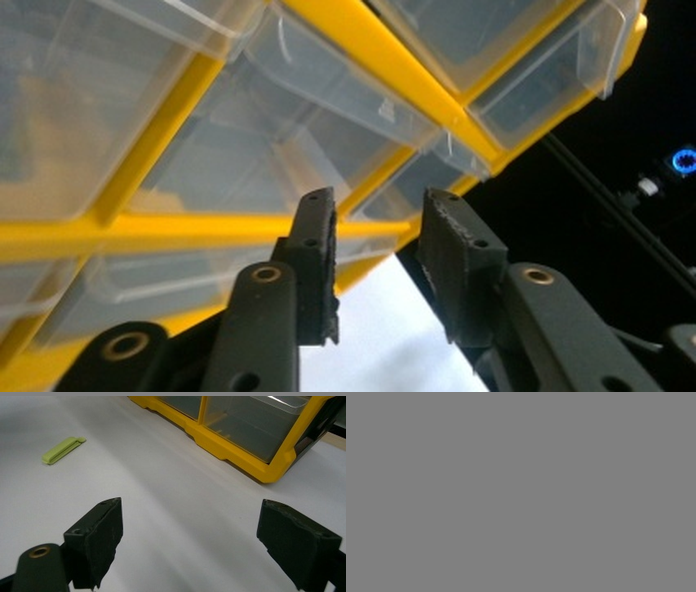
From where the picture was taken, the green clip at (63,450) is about 0.243 metres away.
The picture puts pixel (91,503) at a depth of 0.202 metres.
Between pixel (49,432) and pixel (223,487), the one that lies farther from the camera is pixel (49,432).
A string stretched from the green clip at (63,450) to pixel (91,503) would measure 0.100 metres.
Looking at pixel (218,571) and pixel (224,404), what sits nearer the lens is pixel (218,571).
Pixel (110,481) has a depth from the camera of 0.222 metres.
